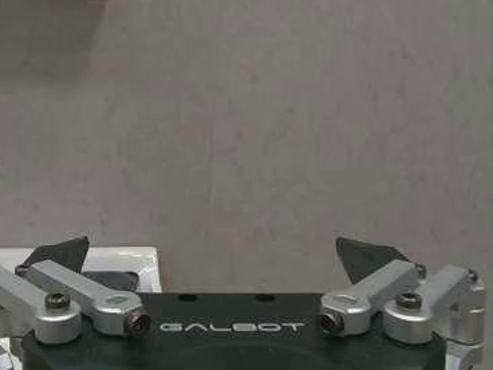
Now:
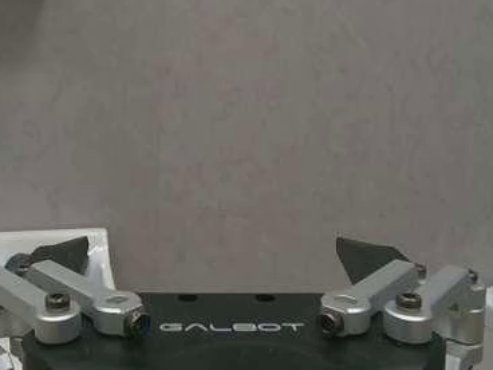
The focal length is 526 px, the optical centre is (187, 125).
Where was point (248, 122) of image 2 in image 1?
[302, 142]
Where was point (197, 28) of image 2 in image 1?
[252, 46]
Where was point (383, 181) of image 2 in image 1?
[440, 205]
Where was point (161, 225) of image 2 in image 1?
[211, 245]
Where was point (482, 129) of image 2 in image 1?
out of view
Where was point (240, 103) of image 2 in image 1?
[294, 123]
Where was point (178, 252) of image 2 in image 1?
[227, 273]
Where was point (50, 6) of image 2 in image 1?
[106, 23]
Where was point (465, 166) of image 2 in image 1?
out of view
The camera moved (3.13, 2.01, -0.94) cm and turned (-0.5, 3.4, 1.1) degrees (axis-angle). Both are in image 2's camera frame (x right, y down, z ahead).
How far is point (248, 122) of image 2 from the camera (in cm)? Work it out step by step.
Match in image 1: (302, 142)
Lens distortion: small
Without the rotation = (302, 142) rotated by (0.5, -3.4, -1.1) degrees = (270, 135)
Shift in x = 270 - 248 = 22 px
Pixels from centre = 270 - 187 = 83 px
Depth = (focal length * move right - pixels from centre * move ahead) / shift = (526 * 3.13 - 83 * (-0.94)) / 22 = (1646.38 - (-78.02)) / 22 = 1724.4 / 22 = 78.4 cm
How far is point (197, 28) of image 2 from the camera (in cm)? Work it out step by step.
Match in image 1: (252, 46)
Lens distortion: small
Without the rotation = (252, 46) rotated by (0.5, -3.4, -1.1) degrees = (219, 41)
Shift in x = 219 - 197 = 22 px
Pixels from centre = 219 - 187 = 32 px
Depth = (focal length * move right - pixels from centre * move ahead) / shift = (526 * 3.13 - 32 * (-0.94)) / 22 = (1646.38 - (-30.08)) / 22 = 1676.46 / 22 = 76.2 cm
